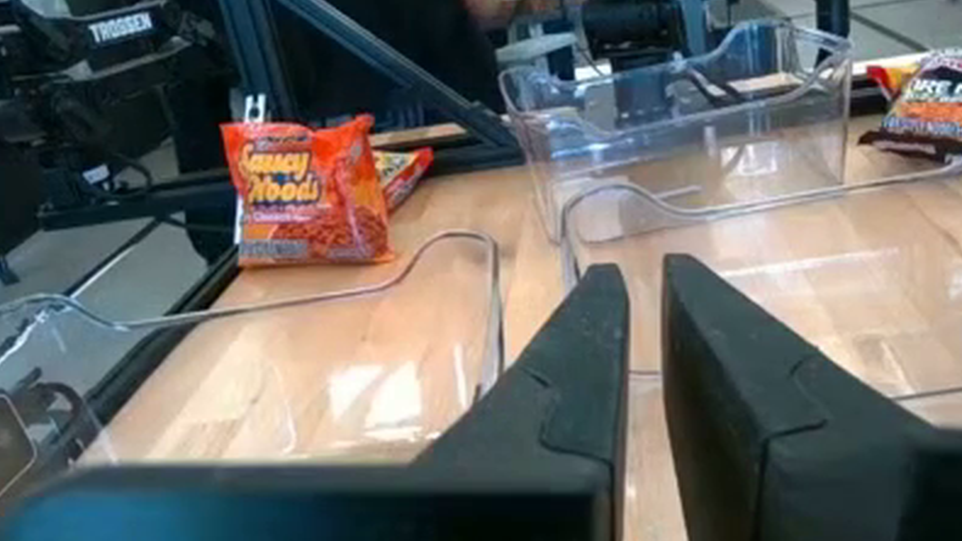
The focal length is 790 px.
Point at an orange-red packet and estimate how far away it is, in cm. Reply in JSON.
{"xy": [303, 171], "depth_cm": 61.4}
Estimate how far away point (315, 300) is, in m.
0.572
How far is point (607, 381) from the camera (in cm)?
7.1
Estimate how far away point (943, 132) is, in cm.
58.3
